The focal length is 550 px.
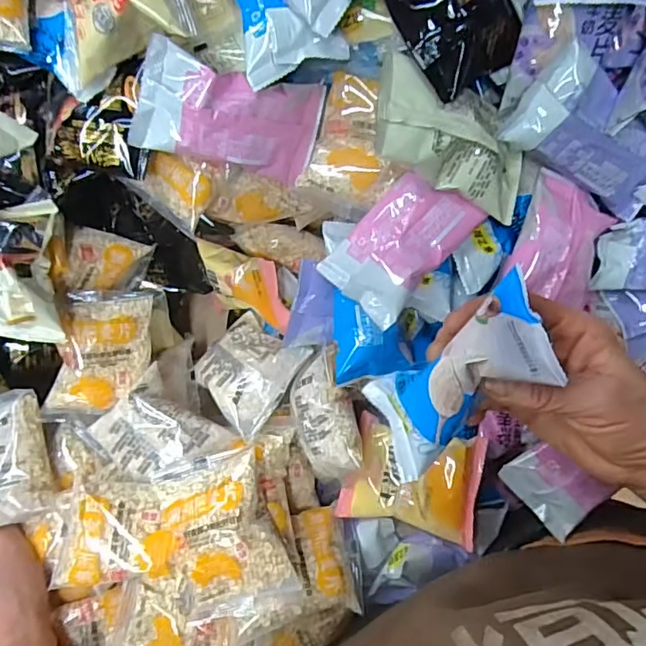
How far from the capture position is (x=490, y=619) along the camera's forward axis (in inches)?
9.58

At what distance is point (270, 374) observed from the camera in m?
0.427

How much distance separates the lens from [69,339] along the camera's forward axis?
41.6cm

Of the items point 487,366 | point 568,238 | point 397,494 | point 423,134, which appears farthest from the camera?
point 397,494

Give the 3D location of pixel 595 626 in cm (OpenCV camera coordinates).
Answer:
(10.9, 12.1, 21.9)

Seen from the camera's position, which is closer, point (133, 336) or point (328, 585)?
point (328, 585)

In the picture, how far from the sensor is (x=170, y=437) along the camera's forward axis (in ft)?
1.342

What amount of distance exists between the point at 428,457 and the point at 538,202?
0.632ft

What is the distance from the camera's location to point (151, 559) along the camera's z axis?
391 mm

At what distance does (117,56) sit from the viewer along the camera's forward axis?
13.57 inches

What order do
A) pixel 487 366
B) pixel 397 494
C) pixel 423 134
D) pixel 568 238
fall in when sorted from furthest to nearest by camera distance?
pixel 397 494 → pixel 568 238 → pixel 423 134 → pixel 487 366

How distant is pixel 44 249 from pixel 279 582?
0.935 feet

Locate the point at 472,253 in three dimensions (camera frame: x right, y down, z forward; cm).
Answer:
(10.2, -4.7, 37.7)

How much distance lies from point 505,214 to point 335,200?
0.116 m

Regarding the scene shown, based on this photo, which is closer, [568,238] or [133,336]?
[568,238]

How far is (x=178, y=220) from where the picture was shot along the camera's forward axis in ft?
1.283

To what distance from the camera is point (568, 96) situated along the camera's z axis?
0.329 meters

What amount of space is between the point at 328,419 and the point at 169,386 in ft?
0.464

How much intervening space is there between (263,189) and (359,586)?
30.4cm

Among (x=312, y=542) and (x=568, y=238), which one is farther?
(x=312, y=542)

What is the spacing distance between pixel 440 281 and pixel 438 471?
13.8cm

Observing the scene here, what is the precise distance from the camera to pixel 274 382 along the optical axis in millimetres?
426

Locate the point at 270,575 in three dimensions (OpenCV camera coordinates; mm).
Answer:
(-36, 171, 373)
